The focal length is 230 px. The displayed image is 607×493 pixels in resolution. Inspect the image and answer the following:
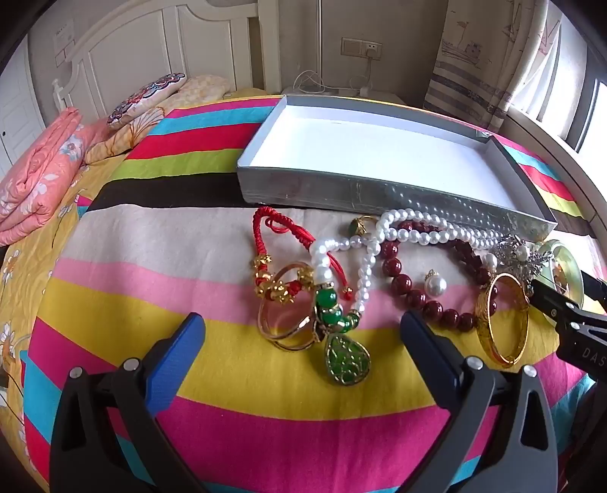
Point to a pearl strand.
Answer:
(413, 237)

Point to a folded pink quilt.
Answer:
[38, 178]

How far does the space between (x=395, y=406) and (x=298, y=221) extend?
0.407 ft

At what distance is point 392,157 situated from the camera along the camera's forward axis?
201 millimetres

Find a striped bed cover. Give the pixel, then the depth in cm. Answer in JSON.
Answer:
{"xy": [152, 243], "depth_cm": 14.6}

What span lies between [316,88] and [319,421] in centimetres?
101.1

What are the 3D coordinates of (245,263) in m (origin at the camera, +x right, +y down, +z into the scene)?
(-0.034, 0.008, 0.136)

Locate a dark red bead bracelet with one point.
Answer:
(417, 300)

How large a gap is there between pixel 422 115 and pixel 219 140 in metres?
0.248

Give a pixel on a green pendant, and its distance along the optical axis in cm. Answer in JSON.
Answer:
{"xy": [347, 362], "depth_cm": 9.5}

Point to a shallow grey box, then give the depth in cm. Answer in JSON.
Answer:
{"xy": [304, 190], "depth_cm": 14.7}

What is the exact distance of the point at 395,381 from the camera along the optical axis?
0.310 feet

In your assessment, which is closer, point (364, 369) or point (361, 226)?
point (364, 369)

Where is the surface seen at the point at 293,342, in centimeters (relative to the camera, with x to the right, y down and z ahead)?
(-0.5, 4.6, 10.8)

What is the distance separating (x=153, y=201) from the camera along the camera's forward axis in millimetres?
174

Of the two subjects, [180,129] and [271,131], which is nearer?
[271,131]

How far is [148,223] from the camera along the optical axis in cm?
15.8

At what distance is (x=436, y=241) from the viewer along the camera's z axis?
131mm

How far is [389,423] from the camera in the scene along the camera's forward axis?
8.2 cm

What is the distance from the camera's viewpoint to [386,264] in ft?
0.415

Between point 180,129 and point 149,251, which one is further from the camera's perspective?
point 180,129

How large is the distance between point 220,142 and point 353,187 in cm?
17.4

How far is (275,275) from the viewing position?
0.408ft
